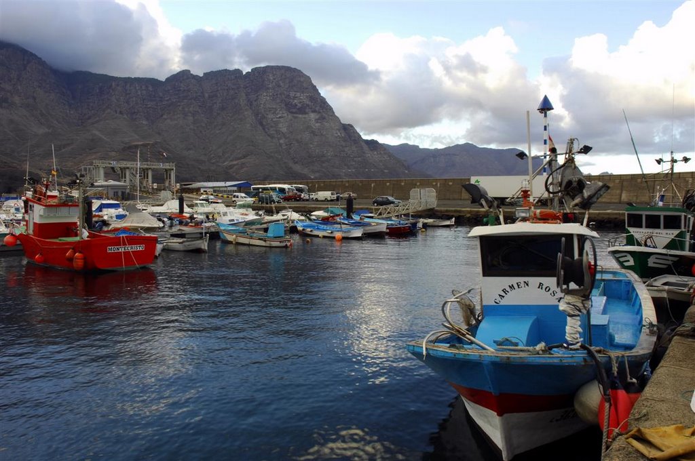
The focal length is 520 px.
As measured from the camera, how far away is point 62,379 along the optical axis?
14.1 metres

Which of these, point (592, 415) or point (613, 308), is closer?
point (592, 415)

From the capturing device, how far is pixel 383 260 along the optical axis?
37.9 meters

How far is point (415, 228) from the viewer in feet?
197

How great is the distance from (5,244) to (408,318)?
34.8m

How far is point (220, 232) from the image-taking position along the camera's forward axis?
51438 millimetres

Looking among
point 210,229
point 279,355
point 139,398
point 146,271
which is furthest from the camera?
point 210,229

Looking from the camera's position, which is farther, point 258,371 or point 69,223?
point 69,223

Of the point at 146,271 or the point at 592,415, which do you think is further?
the point at 146,271

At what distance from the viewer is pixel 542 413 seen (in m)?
9.35

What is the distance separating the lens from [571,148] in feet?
45.9

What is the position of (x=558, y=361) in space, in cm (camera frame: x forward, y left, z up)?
(862, -350, -218)

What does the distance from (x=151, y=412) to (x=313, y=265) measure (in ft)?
78.9

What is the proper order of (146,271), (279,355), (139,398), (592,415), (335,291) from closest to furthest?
(592,415)
(139,398)
(279,355)
(335,291)
(146,271)

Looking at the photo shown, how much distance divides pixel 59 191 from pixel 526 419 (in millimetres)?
34487

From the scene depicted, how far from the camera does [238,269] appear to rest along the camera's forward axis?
34.2 m

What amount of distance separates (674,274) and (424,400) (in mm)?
15985

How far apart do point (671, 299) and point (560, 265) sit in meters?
12.8

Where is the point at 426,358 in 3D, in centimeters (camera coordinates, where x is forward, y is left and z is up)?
(940, -143, -232)

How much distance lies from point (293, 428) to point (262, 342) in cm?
641

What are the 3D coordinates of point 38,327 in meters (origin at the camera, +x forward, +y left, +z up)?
(19.48, 11.62, -3.64)

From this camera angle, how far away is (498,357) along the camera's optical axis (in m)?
8.52

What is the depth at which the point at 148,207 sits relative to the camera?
66.8 metres
